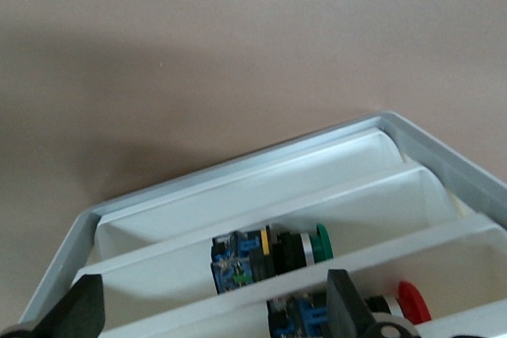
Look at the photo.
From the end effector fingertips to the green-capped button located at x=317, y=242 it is 9.8 centimeters.
